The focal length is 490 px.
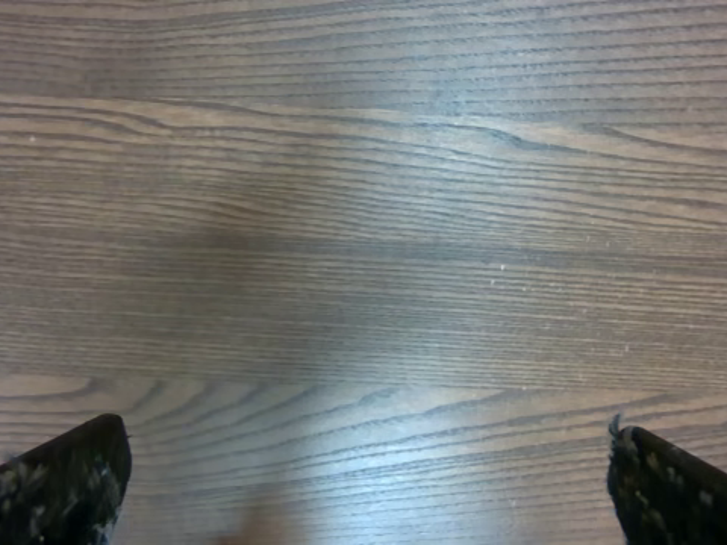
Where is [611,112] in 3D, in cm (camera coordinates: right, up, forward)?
(14.2, 9.2, 27.7)

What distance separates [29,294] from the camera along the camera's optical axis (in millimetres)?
294

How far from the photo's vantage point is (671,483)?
0.247 feet

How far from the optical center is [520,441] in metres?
0.318

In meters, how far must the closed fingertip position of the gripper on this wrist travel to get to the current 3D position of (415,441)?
0.236

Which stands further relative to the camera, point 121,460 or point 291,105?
point 291,105

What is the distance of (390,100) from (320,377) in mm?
170

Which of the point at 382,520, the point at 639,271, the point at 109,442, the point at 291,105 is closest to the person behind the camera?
the point at 109,442

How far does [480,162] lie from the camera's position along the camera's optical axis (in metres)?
0.281

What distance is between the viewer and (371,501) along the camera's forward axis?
0.325 meters

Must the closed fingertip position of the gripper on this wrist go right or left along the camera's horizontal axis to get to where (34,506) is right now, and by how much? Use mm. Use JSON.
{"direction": "left", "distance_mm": 48}

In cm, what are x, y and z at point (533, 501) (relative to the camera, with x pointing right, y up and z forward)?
(11.5, -15.5, 32.8)

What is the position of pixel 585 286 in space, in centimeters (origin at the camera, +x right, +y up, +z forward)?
(13.6, -0.9, 29.7)

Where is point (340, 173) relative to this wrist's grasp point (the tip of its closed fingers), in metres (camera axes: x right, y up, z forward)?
(-0.015, 0.090, 0.186)

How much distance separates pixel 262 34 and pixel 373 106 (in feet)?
0.231

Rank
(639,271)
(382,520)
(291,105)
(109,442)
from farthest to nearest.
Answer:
(382,520), (639,271), (291,105), (109,442)

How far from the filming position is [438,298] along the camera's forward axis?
0.298 metres

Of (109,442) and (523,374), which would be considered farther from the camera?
(523,374)

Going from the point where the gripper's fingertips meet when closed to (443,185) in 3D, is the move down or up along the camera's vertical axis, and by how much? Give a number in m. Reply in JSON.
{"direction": "up", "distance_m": 0.084}

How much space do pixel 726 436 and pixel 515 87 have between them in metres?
0.271

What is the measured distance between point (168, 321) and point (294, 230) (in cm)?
9.4

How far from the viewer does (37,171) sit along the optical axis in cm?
27.9

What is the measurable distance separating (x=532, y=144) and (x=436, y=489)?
0.746ft

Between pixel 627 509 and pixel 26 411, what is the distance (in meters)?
0.341

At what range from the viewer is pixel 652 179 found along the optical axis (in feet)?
0.933

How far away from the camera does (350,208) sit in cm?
28.6

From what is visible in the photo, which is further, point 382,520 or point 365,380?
point 382,520
